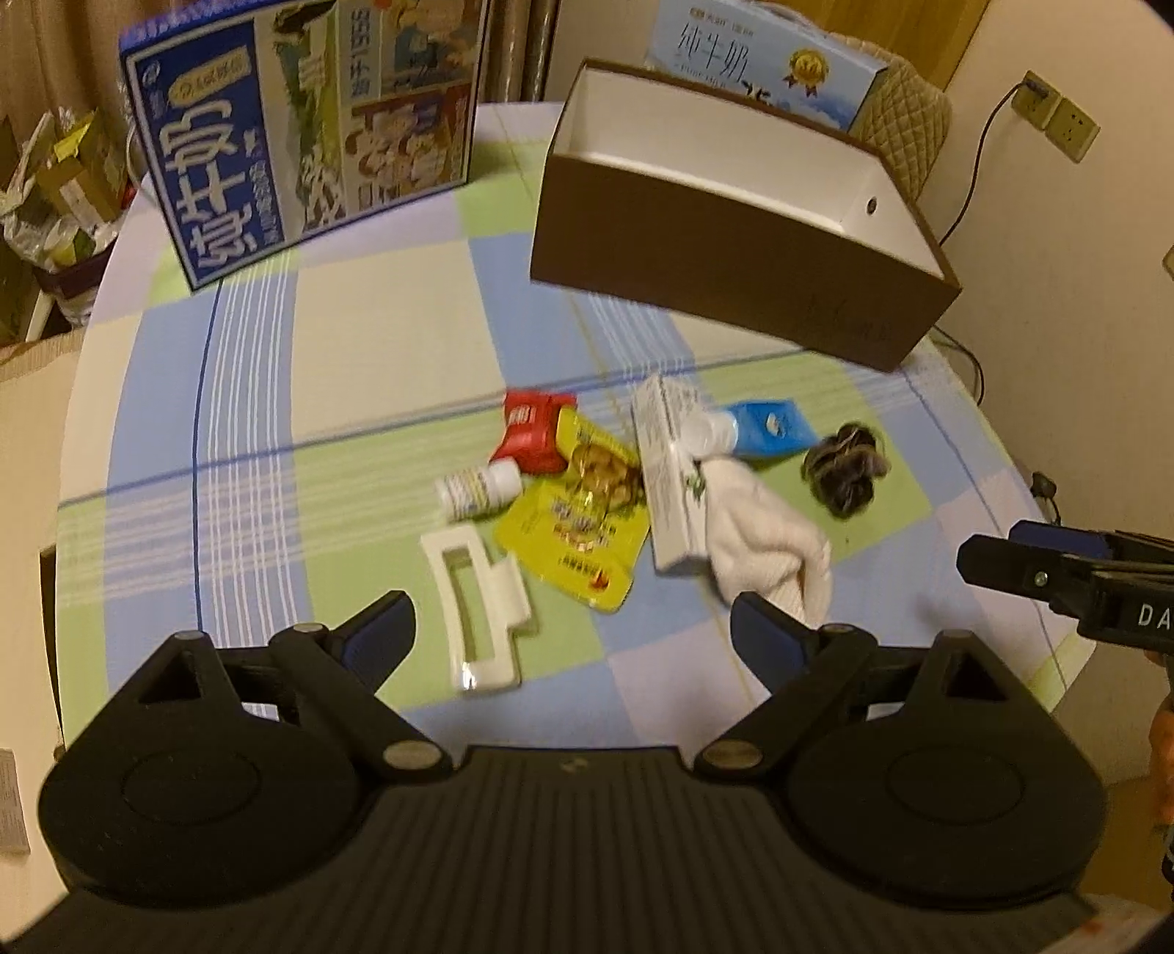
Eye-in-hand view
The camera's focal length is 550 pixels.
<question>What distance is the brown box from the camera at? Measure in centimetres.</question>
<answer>The camera sees the brown box at a depth of 34.3 centimeters.</answer>
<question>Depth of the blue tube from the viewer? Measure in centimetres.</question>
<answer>From where the picture was taken, the blue tube is about 33.6 centimeters away.</answer>
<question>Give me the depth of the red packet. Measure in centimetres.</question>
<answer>The distance from the camera to the red packet is 32.7 centimeters.</answer>
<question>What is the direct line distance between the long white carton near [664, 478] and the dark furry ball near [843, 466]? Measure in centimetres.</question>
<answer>Measured point to point, the long white carton and the dark furry ball are 12.5 centimeters apart.</answer>
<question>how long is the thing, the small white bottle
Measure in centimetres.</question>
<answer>A ruler laid along the small white bottle would read about 4.9 centimeters.</answer>
